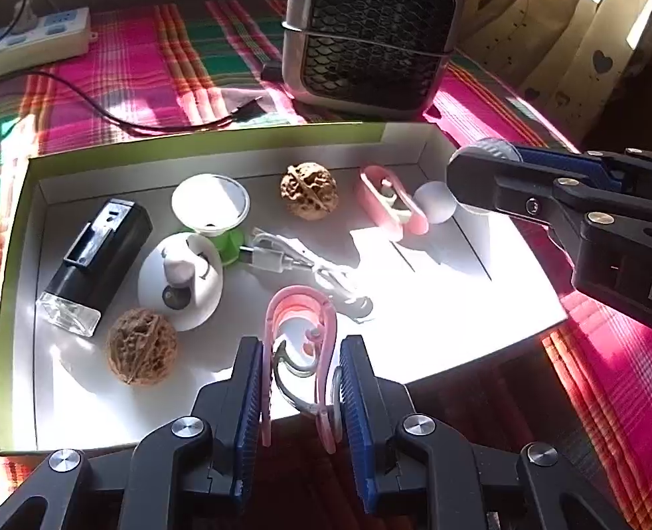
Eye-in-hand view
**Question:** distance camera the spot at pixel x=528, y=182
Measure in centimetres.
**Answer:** Estimated at 11.8 cm.

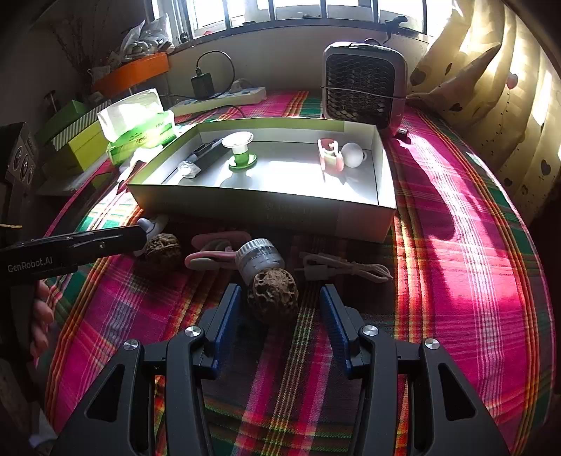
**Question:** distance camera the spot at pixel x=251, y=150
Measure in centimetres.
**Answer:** Estimated at 25.0 cm.

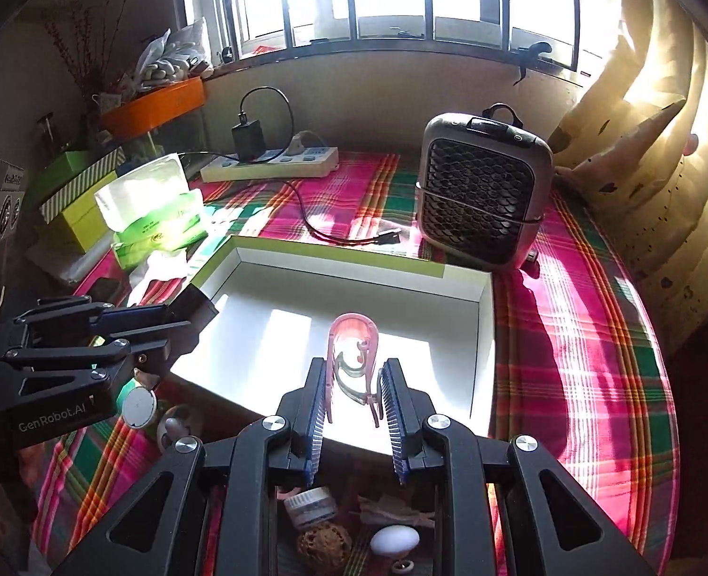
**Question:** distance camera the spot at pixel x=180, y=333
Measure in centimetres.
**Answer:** Estimated at 13.3 cm.

